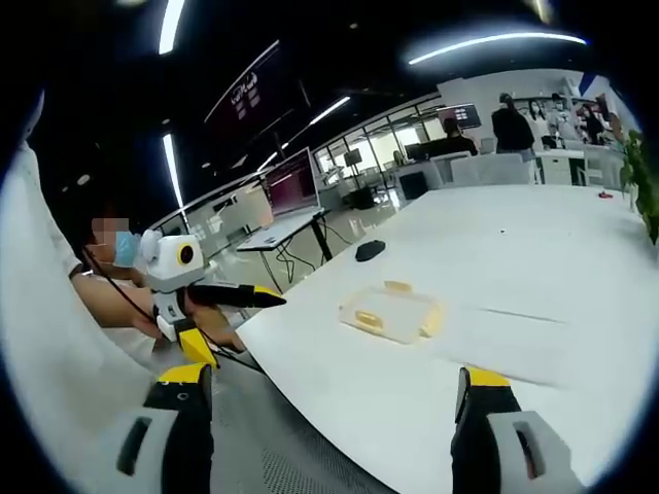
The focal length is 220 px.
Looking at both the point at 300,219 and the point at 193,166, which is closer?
the point at 300,219

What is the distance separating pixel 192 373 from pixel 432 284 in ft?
1.361

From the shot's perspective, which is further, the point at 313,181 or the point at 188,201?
the point at 188,201

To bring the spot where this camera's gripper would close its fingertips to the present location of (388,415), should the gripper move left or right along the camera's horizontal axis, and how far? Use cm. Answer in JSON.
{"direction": "right", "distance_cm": 5.7}

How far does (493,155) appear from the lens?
79.3cm

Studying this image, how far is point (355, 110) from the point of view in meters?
4.294

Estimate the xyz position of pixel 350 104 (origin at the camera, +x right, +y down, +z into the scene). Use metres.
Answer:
(0.482, -3.897, 4.267)

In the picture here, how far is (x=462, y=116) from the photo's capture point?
201.5 cm

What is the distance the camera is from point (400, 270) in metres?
0.495

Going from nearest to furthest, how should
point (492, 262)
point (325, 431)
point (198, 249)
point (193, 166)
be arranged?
1. point (325, 431)
2. point (198, 249)
3. point (492, 262)
4. point (193, 166)

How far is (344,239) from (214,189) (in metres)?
3.398

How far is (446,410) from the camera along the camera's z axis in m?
0.175

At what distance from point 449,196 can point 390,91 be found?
451.9 centimetres

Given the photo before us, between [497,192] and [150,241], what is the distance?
1104mm

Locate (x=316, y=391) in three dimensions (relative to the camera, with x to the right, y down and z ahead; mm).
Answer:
(-21, 188, 277)

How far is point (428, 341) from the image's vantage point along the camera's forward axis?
0.281 meters

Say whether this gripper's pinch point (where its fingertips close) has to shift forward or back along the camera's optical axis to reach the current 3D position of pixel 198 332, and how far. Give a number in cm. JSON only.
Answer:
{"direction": "forward", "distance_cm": 4.3}

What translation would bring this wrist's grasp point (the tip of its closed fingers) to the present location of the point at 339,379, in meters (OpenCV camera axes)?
(0.001, 0.115, 0.157)

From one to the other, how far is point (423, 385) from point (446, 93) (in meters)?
5.552

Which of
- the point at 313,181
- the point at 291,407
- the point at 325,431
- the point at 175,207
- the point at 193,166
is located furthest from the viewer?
the point at 175,207

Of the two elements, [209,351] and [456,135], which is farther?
[456,135]

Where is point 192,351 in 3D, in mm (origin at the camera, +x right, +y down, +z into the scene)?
(-128, 81, 157)

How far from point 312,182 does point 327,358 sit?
24.55 inches

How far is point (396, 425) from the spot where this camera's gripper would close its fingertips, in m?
0.155

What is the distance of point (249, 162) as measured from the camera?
15.192ft

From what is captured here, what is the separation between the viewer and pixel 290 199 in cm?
87.2

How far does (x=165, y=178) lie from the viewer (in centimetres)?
305.3
